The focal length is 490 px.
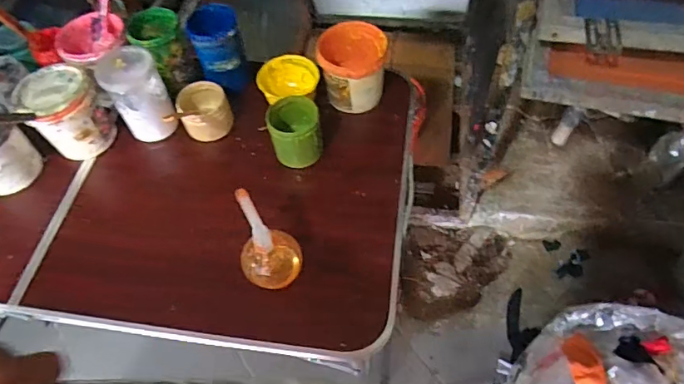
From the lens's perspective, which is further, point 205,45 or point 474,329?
point 474,329

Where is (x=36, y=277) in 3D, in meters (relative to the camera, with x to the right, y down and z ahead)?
(-0.496, 0.138, 0.803)

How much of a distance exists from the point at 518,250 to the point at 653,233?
36.7cm

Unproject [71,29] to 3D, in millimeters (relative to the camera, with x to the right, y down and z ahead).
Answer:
(-517, -311, 945)

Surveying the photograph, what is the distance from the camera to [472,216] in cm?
146.0

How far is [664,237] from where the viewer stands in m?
1.386

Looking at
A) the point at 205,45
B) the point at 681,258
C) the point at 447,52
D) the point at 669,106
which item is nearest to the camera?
the point at 669,106

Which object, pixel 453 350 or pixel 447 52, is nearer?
pixel 453 350

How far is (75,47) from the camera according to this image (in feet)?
3.157

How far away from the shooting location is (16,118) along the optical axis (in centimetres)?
78.0

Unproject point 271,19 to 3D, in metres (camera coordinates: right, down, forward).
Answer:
(-0.213, -0.522, 1.497)

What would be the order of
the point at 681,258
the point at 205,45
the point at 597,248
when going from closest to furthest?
the point at 205,45
the point at 681,258
the point at 597,248

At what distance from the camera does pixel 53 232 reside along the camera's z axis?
83.7 cm

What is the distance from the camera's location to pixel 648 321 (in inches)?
39.76

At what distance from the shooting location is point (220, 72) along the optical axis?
0.939m

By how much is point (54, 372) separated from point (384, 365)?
1.171m

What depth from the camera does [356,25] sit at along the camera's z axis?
896 mm

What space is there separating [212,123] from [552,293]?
1.122 m

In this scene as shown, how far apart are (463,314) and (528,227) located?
336 mm

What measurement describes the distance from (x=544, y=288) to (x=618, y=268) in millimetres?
215

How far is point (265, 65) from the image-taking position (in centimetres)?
95.9

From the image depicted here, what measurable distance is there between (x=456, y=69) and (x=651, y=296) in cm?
94.6

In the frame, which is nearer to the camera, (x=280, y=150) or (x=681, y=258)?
(x=280, y=150)
